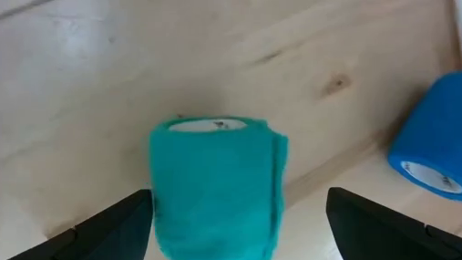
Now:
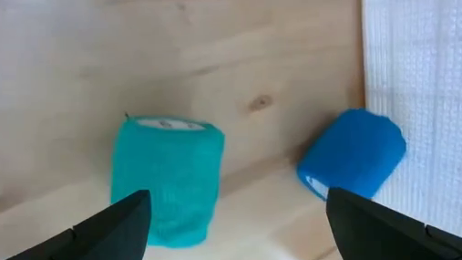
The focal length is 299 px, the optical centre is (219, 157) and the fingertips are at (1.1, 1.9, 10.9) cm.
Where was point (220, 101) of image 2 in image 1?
[290, 88]
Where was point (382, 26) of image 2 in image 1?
out of view
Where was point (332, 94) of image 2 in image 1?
[421, 60]
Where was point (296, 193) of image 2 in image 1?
[390, 184]
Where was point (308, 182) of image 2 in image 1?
[404, 169]
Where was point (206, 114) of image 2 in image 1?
[275, 106]
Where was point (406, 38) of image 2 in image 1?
out of view
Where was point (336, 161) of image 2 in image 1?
[438, 138]
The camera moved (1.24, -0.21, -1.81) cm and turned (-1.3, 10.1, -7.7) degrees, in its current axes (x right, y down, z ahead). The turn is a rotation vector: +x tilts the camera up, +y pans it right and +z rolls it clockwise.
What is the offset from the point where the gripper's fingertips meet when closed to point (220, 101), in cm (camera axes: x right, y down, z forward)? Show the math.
Match in image 1: (290, 88)
Lens distortion: small
Without the rotation = (290, 88) rotated by (1.3, -10.1, 7.7) degrees = (245, 89)
Parallax in x = 245 − 220 = 25 px
Pixels from centre = 245 − 219 = 26 px
Depth = (focal length × move right − pixels from centre × move ahead) / parallax = (299 × 1.24 − 26 × (-1.81)) / 25 = (370.76 − (-47.06)) / 25 = 417.82 / 25 = 16.7 cm
Right of the camera = (x − centre x) × depth / focal length = (220 − 219) × 16.7 / 299 = 0.1 cm
Down from the camera = (y − centre y) × depth / focal length = (101 − 157) × 16.7 / 299 = -3.1 cm
Offset = (right, down, depth) − fingertips = (0.1, -3.1, 16.7) − (1.1, 1.9, 10.9) = (-1.0, -5.0, 5.8) cm
Would closing now pinch that exact spot? no
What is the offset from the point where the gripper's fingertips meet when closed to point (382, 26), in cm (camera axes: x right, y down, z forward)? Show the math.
Match in image 1: out of view, so can't triangulate
Depth by eye ≈ 17.7 cm
Right of the camera ≈ 9.8 cm
Down from the camera ≈ -7.8 cm
Offset = (right, down, depth) − fingertips = (9.8, -7.8, 17.7) − (1.1, 1.9, 10.9) = (8.7, -9.7, 6.8) cm
Would closing now pinch that exact spot? no
